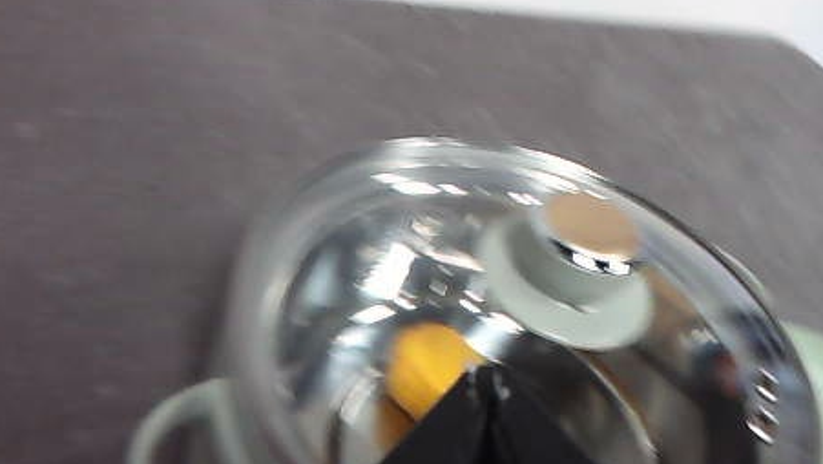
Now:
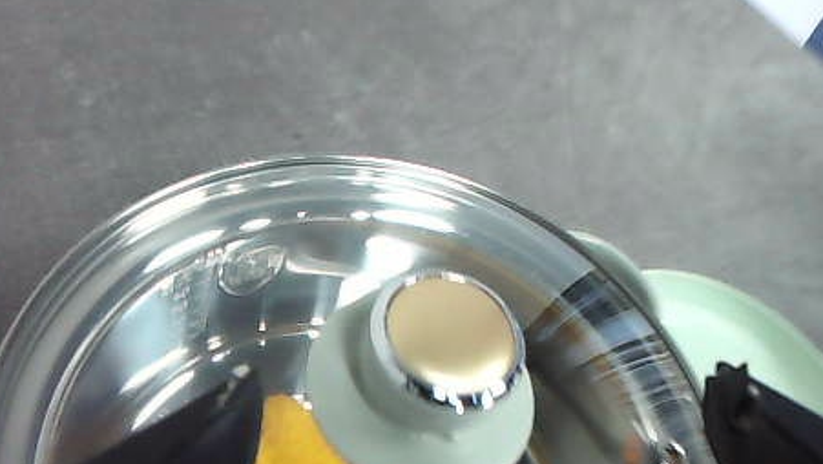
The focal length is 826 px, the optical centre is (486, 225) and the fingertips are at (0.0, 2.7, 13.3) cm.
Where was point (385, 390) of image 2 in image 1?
[540, 255]
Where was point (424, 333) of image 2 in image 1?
[572, 224]
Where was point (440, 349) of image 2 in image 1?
[582, 235]
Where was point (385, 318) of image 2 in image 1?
[545, 213]
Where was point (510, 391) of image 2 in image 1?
[628, 277]
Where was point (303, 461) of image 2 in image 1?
[444, 355]
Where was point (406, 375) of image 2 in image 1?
[556, 243]
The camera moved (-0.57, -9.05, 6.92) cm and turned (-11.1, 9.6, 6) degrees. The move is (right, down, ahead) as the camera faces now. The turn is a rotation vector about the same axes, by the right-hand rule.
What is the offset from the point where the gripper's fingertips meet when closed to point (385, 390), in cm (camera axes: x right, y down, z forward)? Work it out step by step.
Match in image 1: (540, 255)
Lens distortion: small
With the camera's turn undone = (540, 255) rotated by (11.1, -9.6, -6) degrees = (395, 95)
Parallax in y = 95 − 390 = -295 px
Pixels from centre = 95 − 225 = -130 px
Depth = (focal length × move down − pixels from centre × move ahead) ÷ parallax = (826 × (-9.05) − (-130) × 6.92) ÷ (-295) = (-7475.3 − (-899.6)) ÷ (-295) = -6575.7 ÷ (-295) = 22.3 cm
Right of the camera = (x − centre x) × depth ÷ focal length = (385 − 486) × 22.3 ÷ 826 = -2.7 cm
Down from the camera = (y − centre y) × depth ÷ focal length = (390 − 225) × 22.3 ÷ 826 = 4.5 cm
From the fingertips = (right, down, depth) − fingertips = (-2.7, 4.5, 22.3) − (0.0, 2.7, 13.3) = (-2.7, 1.8, 9.0) cm
Would closing now pinch that exact spot? no
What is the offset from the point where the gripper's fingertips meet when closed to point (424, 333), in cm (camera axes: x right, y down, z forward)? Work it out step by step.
Match in image 1: (572, 224)
Lens distortion: small
With the camera's turn undone = (572, 224) rotated by (11.1, -9.6, -6) degrees = (424, 60)
Parallax in y = 60 − 333 = -273 px
Pixels from centre = 60 − 225 = -165 px
Depth = (focal length × move down − pixels from centre × move ahead) ÷ parallax = (826 × (-9.05) − (-165) × 6.92) ÷ (-273) = (-7475.3 − (-1141.8)) ÷ (-273) = -6333.5 ÷ (-273) = 23.2 cm
Right of the camera = (x − centre x) × depth ÷ focal length = (424 − 486) × 23.2 ÷ 826 = -1.7 cm
Down from the camera = (y − centre y) × depth ÷ focal length = (333 − 225) × 23.2 ÷ 826 = 3.0 cm
From the fingertips = (right, down, depth) − fingertips = (-1.7, 3.0, 23.2) − (0.0, 2.7, 13.3) = (-1.7, 0.3, 9.9) cm
Would closing now pinch that exact spot? no
